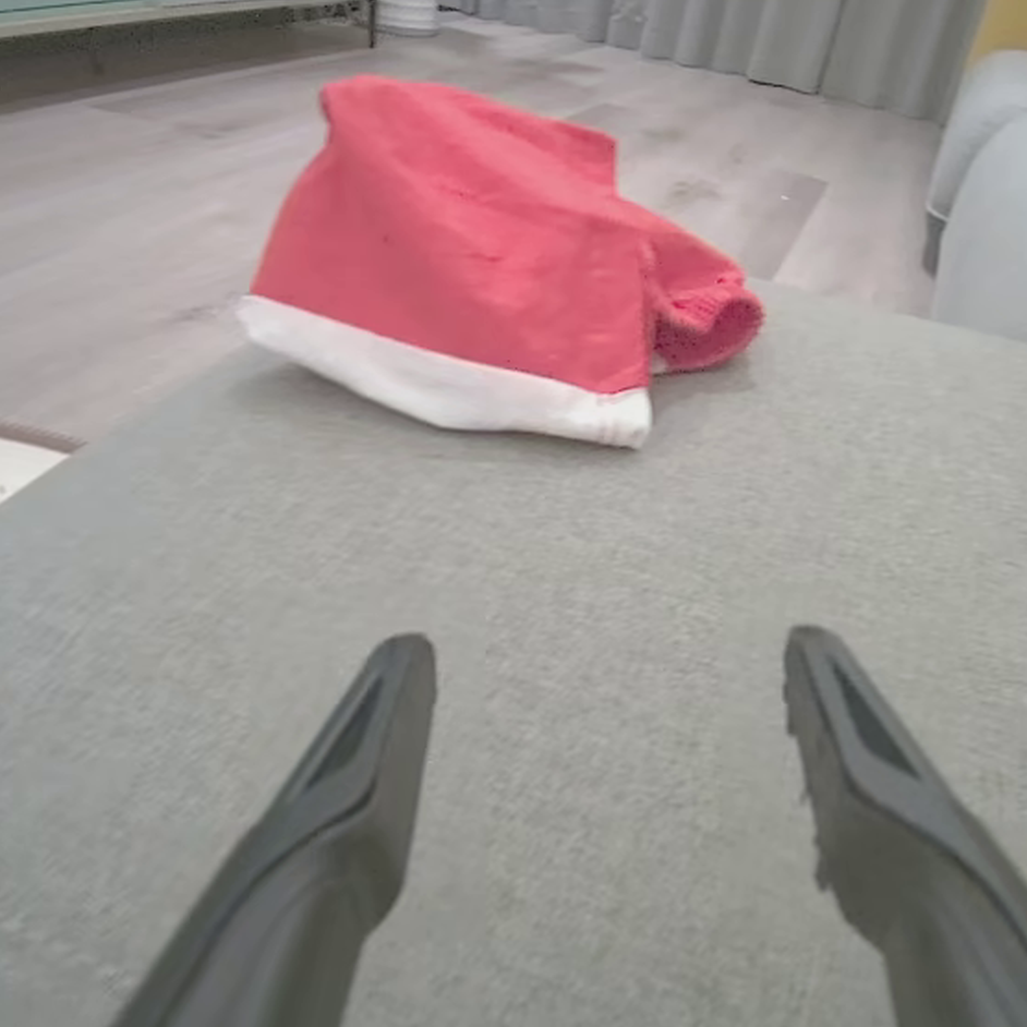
### Determine the physical width of the garment near (477, 289). [centimeters]
17.5 cm

